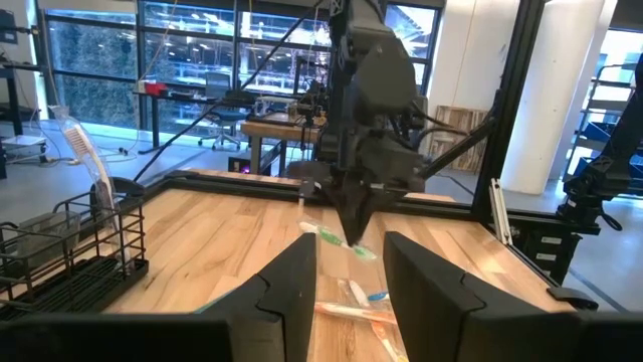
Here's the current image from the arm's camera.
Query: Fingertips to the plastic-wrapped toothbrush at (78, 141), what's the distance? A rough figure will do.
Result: ~355 millimeters
